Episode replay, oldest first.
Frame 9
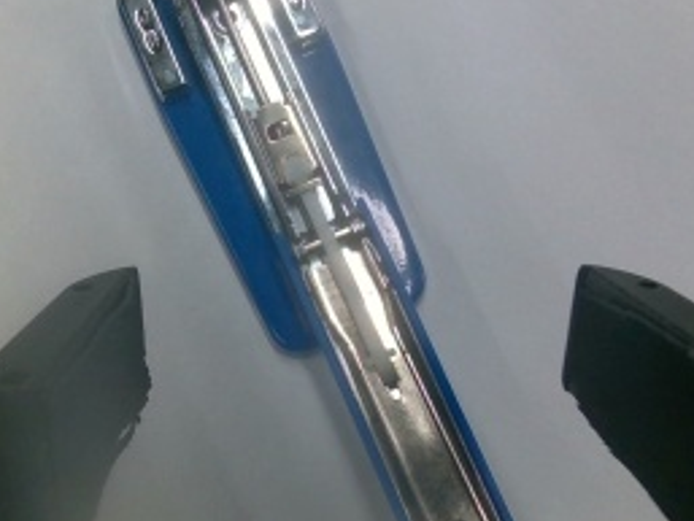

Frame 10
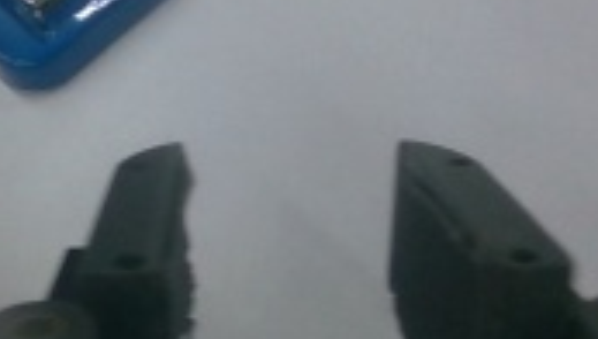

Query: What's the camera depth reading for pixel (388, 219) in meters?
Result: 0.149
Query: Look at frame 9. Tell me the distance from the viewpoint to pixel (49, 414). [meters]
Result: 0.062
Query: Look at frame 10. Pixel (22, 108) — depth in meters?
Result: 0.152
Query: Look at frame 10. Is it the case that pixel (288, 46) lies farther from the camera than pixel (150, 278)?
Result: yes
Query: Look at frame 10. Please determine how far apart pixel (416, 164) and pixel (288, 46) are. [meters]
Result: 0.070
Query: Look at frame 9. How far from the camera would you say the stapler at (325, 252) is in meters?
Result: 0.147
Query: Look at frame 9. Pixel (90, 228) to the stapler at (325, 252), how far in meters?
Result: 0.079
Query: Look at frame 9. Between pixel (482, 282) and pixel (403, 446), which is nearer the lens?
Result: pixel (403, 446)
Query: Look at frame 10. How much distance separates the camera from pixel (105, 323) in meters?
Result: 0.074
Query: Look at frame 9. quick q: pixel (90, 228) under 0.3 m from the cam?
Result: yes
